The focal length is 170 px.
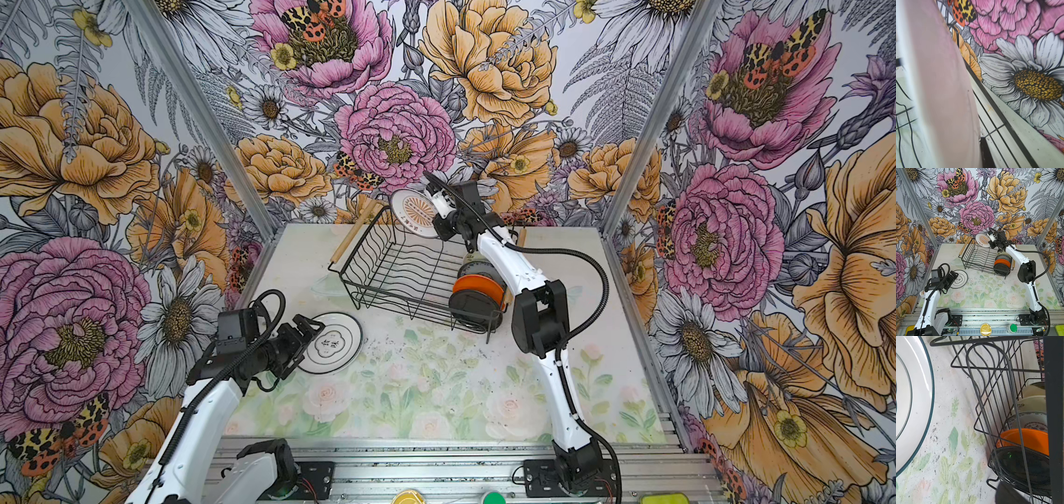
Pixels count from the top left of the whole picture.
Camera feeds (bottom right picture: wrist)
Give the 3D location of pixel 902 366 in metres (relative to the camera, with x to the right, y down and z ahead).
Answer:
(-0.084, -0.055, 0.178)

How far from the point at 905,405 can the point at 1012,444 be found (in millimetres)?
304

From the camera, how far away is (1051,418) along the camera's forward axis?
243 millimetres

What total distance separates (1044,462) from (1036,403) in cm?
13.6

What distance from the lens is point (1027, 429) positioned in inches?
17.41

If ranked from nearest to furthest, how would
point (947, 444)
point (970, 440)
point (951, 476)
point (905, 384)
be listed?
point (905, 384) → point (947, 444) → point (951, 476) → point (970, 440)

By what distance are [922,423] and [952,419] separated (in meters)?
0.122

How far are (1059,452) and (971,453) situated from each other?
0.597 ft

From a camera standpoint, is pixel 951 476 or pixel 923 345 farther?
pixel 951 476

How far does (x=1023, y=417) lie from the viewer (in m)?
0.501

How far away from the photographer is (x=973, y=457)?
17.04 inches

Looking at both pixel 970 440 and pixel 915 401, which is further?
pixel 970 440

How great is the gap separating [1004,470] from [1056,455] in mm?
218

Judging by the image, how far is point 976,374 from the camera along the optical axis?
383 mm

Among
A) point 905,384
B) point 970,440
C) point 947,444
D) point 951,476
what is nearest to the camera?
point 905,384

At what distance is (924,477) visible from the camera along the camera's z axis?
29.1 centimetres

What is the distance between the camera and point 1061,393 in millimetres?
215

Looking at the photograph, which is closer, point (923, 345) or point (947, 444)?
point (923, 345)

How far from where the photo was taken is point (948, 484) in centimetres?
36.0

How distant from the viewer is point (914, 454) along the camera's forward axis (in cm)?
20.6

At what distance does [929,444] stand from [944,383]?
3.94 inches

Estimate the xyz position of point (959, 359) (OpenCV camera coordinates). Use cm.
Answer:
(-3.5, -10.1, 31.3)

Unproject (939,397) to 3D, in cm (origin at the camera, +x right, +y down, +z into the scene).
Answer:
(-6.5, -3.5, 29.0)
